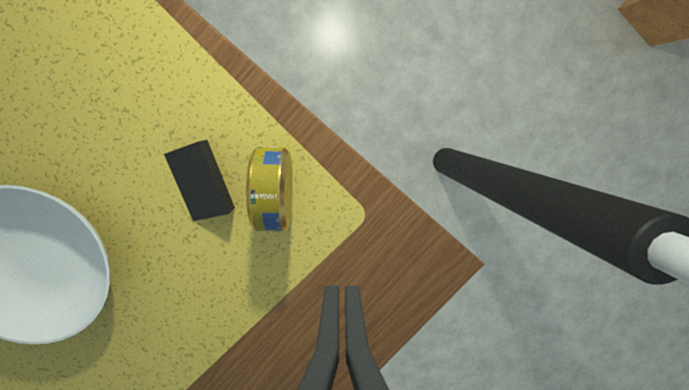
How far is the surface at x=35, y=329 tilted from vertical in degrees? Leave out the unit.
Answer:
35
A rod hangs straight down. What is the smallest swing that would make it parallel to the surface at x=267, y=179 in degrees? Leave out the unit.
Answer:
67
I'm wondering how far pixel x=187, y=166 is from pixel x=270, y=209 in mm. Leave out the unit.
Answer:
125
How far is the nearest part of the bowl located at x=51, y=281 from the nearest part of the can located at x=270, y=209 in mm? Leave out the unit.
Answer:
160
